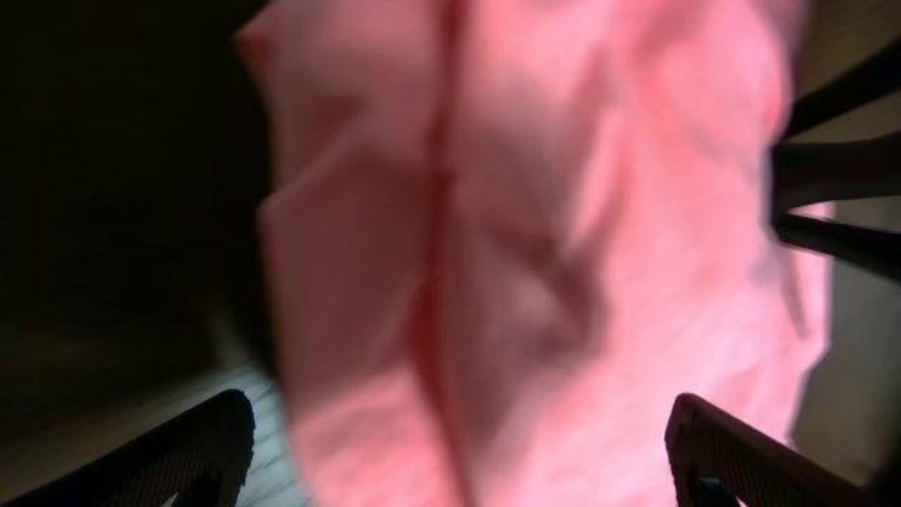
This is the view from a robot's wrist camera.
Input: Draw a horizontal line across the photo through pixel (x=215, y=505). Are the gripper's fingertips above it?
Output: yes
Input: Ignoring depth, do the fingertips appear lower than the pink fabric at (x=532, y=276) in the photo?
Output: yes
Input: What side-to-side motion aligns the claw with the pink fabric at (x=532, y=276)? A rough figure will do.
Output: 0.02 m right
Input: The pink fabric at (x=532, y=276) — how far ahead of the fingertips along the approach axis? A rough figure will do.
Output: 0.04 m
